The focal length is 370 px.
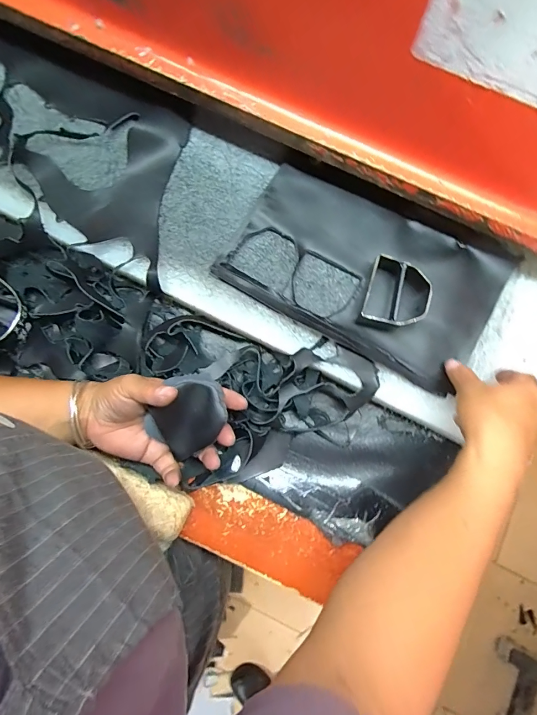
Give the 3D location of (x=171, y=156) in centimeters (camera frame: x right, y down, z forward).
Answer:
(-11.3, -24.0, 42.8)

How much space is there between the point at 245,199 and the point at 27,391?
0.303 m

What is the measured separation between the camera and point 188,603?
0.429 m

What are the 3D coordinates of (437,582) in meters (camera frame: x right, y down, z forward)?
(0.122, 0.159, 0.266)

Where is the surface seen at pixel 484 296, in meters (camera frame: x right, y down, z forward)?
(0.251, -0.073, 0.405)

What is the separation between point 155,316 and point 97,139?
0.712 ft

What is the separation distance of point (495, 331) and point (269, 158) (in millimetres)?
338

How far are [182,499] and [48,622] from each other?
20.4cm

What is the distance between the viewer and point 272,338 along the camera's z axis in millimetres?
416

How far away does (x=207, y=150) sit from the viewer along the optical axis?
437 millimetres

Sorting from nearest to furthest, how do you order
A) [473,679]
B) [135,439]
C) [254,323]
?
1. [135,439]
2. [254,323]
3. [473,679]

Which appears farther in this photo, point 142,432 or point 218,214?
point 218,214

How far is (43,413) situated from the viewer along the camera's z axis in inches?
14.00

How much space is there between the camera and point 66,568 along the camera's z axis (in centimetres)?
21.4

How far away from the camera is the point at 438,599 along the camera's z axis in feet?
0.855

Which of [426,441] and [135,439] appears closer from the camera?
[135,439]

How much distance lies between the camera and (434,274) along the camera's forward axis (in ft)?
1.344

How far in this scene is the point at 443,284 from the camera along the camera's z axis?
0.410 meters

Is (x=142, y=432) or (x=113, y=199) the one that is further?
(x=113, y=199)

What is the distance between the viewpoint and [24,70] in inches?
18.15

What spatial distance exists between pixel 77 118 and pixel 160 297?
0.234m

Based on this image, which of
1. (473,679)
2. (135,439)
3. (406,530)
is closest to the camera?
(406,530)

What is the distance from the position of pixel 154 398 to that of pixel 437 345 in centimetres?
30.1
